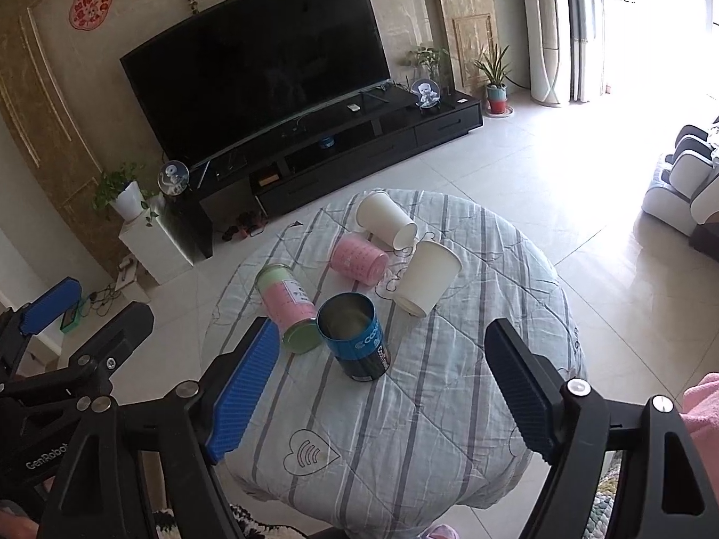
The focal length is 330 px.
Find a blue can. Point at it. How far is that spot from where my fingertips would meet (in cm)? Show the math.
Where the fingertips would meet: pixel (382, 329), depth ≈ 12.9 cm
Blue can: pixel (349, 324), depth ≈ 36.0 cm
Forward = object depth - fingertip depth = 36.0 - 12.9 = 23.1 cm
Right of the fingertips ≈ -3.6 cm
Down from the fingertips ≈ 6.0 cm
Straight-line distance = √(forward² + right² + down²) = √(23.1² + (-3.6)² + 6.0²) = 24.1 cm
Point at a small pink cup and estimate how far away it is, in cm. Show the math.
Location: (355, 259)
Opposite edges: (335, 247), (384, 271)
Size in pixels = √((384 - 335)² + (271 - 247)²) = 55 px
Real size ≈ 8.3 cm
Distance from the camera = focal length × real size / size in pixels = 330 × 8.3 / 55 = 49.8 cm
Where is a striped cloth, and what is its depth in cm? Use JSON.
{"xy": [414, 444], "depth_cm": 32.4}
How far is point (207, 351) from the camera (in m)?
0.477
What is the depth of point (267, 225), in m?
1.944
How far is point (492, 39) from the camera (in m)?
2.108
